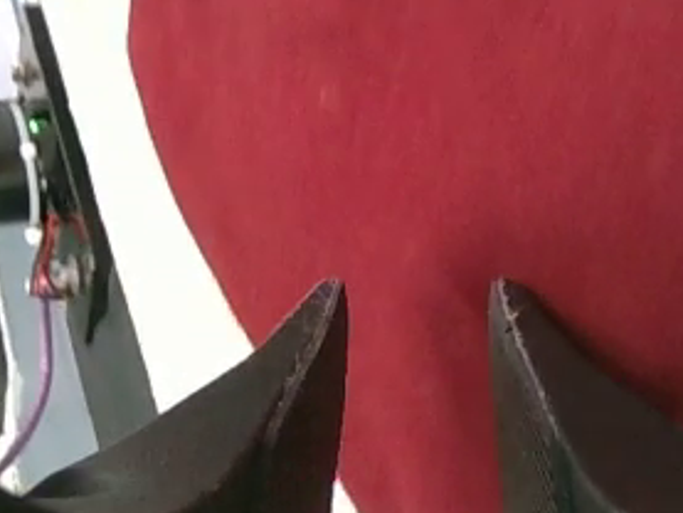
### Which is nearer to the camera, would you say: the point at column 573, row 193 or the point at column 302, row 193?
the point at column 573, row 193

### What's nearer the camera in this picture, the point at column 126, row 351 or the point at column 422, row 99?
the point at column 422, row 99

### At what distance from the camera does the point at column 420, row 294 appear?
approximately 168 mm

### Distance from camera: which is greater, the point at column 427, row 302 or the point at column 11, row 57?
the point at column 11, row 57

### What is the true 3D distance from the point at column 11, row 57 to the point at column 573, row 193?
approximately 568 mm

